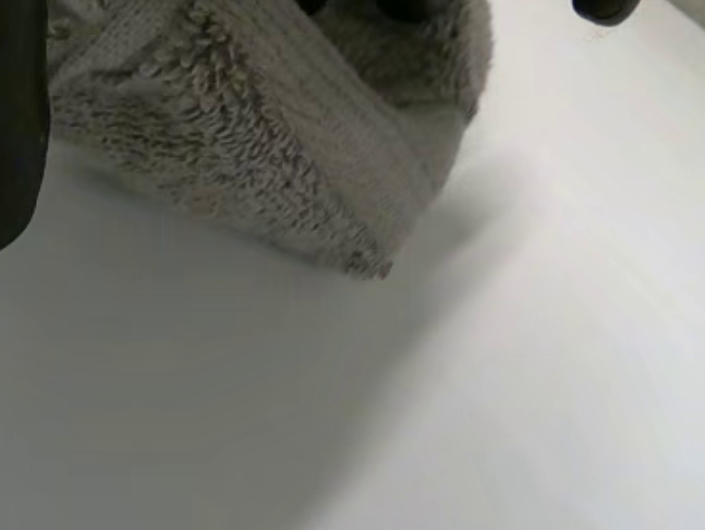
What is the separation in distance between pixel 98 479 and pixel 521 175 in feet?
0.762

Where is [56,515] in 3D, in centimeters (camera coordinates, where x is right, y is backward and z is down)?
(-7.2, -18.6, 6.0)

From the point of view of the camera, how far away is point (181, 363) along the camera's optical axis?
0.220 meters

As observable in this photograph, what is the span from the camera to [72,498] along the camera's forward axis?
189mm

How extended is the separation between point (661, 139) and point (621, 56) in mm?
79

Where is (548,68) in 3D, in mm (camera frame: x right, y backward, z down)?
(111, -428, -112)

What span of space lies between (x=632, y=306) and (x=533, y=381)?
7.9 cm

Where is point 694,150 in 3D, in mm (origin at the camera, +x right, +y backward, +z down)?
(199, -447, -67)

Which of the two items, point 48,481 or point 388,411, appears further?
point 388,411

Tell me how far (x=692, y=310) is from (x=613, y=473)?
0.111 m

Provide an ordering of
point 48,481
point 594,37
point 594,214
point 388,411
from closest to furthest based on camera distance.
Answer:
point 48,481
point 388,411
point 594,214
point 594,37

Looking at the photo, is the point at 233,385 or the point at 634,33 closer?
the point at 233,385

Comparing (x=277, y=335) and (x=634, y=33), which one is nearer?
(x=277, y=335)

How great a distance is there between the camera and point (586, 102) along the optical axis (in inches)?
16.64

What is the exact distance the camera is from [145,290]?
0.227 m

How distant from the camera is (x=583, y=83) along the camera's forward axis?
17.18 inches

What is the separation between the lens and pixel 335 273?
267mm

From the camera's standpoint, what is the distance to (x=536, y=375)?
0.922ft

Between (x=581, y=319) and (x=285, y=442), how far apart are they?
0.470 feet

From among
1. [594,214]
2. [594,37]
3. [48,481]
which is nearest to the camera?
[48,481]

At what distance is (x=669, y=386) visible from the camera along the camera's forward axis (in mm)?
311

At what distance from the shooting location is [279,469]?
0.218 meters

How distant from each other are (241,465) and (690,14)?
21.60 inches
